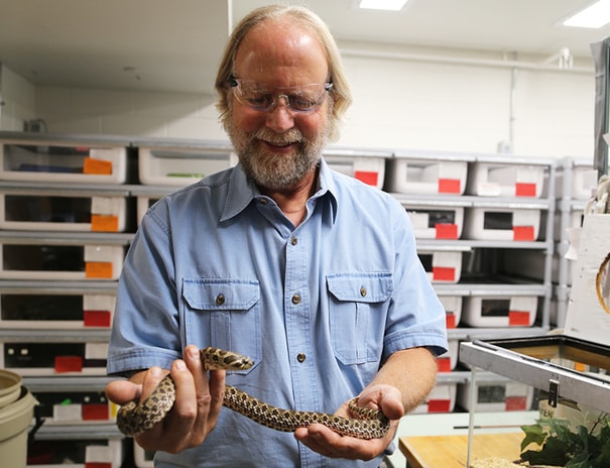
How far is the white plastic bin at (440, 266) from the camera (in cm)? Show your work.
Endpoints: (419, 258), (462, 258)
Real span ≈ 29.5 cm
Span in pixels = 462 - 419 = 43 px
Focal length ≈ 490 px
Distance from the camera = focal length · real span / span in pixels = 490 · 29.5 / 43 = 336.2 cm
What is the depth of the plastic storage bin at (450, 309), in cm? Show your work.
Endpoints: (450, 295), (450, 329)
Real span ≈ 23.6 cm
Span in pixels = 329 - 295 = 34 px
Distance from the camera = focal length · real span / span in pixels = 490 · 23.6 / 34 = 340.1 cm
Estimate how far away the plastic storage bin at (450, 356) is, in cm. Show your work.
Endpoints: (449, 339), (447, 372)
Real span ≈ 22.7 cm
Span in pixels = √((449 - 447)² + (372 - 339)²) = 33 px
Distance from the camera = focal length · real span / span in pixels = 490 · 22.7 / 33 = 337.1 cm
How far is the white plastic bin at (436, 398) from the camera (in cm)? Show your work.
Endpoints: (415, 408), (454, 408)
Real span ≈ 26.8 cm
Span in pixels = 454 - 415 = 39 px
Distance from the camera = focal length · real span / span in pixels = 490 · 26.8 / 39 = 336.7 cm
